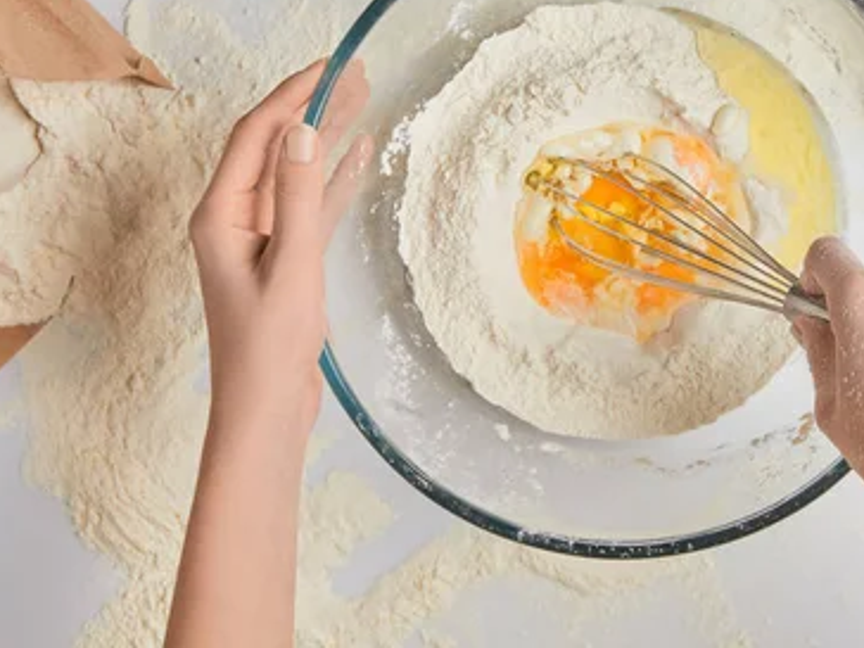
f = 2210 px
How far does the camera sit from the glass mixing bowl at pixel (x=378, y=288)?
around 920 mm
